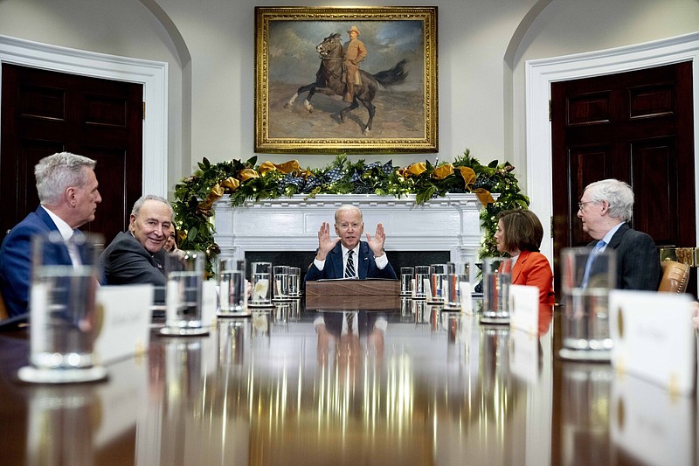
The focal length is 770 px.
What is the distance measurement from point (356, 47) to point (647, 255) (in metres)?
4.21

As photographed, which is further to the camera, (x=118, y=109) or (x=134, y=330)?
(x=118, y=109)

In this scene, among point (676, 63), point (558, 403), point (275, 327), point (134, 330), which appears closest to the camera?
point (558, 403)

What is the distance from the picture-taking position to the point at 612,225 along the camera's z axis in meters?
3.51

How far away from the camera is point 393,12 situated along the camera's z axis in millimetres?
6738

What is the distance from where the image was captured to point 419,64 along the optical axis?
6746mm

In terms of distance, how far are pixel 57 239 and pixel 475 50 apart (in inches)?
244

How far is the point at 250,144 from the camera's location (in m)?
6.80

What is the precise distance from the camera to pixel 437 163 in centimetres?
662

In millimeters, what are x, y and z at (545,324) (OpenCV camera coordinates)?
(497, 232, 1953)

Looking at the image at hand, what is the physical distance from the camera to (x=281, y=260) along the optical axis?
263 inches

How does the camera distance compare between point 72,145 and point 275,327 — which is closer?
point 275,327

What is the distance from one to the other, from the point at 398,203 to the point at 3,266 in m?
4.44

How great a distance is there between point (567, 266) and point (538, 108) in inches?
230

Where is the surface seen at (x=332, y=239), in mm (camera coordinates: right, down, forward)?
(-144, 52, 6508)

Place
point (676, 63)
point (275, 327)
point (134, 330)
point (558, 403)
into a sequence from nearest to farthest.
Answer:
point (558, 403) < point (134, 330) < point (275, 327) < point (676, 63)

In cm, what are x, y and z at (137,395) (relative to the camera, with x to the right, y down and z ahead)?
(-22, 17, 80)

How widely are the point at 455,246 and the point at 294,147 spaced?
1.63 m

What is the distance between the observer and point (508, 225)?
12.4 ft

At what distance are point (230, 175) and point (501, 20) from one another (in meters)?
2.71

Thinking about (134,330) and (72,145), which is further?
(72,145)

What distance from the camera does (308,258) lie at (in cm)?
668

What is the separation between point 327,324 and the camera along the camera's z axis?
1.98 metres
